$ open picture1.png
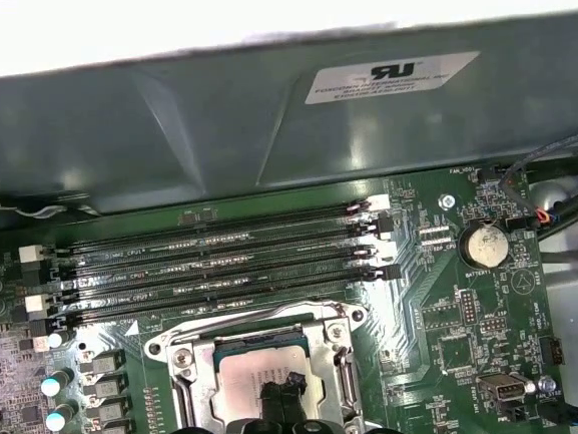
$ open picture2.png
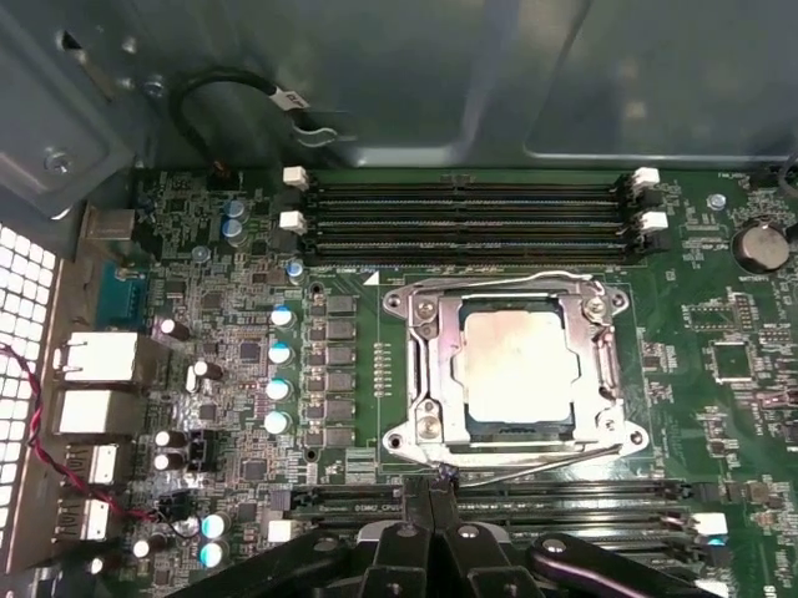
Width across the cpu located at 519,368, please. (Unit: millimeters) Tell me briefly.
About 50 mm, judging by the image.

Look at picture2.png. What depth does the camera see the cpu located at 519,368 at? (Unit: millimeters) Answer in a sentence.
I'd say 194 mm.

